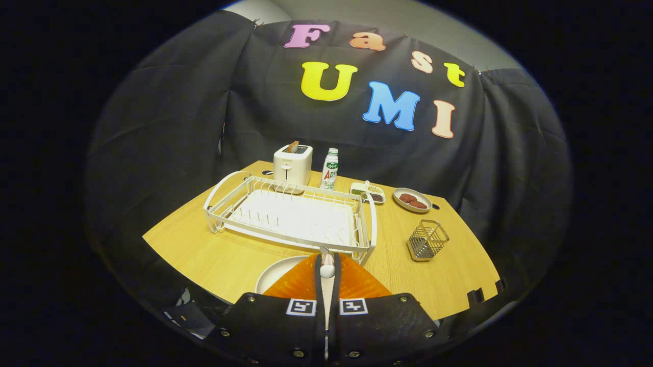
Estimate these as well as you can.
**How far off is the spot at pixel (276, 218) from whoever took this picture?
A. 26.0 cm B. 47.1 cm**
B. 47.1 cm

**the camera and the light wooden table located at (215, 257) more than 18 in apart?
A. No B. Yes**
A. No

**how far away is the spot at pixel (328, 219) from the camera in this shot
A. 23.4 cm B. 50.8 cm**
B. 50.8 cm

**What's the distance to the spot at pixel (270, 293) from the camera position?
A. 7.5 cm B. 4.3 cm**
A. 7.5 cm

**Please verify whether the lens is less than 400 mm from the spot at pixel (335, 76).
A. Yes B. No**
B. No

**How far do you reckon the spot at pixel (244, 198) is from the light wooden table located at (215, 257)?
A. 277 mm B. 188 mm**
A. 277 mm

